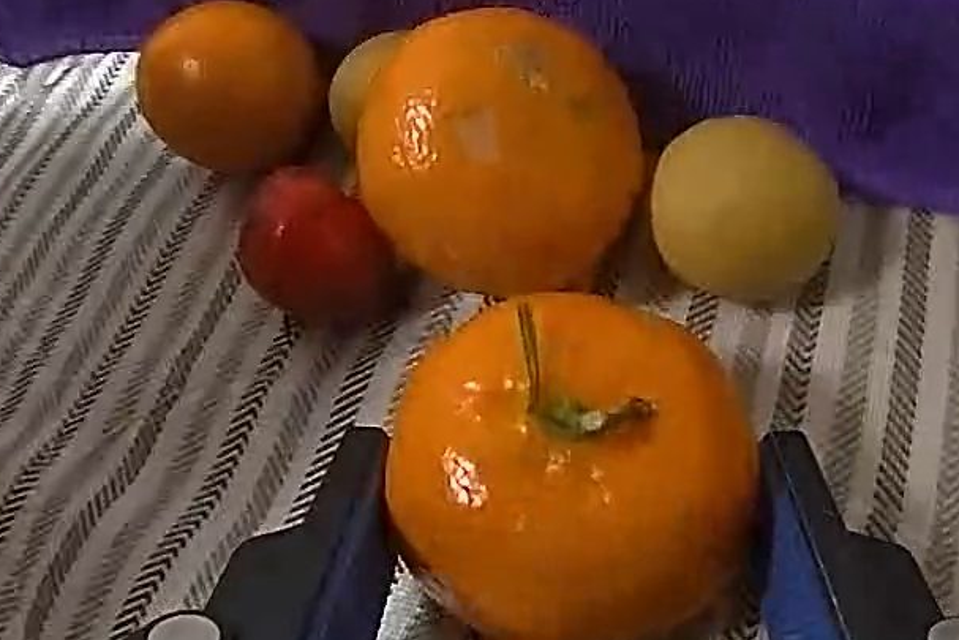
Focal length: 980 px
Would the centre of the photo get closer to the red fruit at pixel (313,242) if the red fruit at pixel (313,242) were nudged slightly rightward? yes
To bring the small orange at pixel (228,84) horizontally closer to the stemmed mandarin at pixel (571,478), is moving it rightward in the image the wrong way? no
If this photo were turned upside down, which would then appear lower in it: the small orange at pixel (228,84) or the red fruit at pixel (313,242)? the small orange
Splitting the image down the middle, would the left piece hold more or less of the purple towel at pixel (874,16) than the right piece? less
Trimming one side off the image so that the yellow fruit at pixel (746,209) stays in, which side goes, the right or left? left
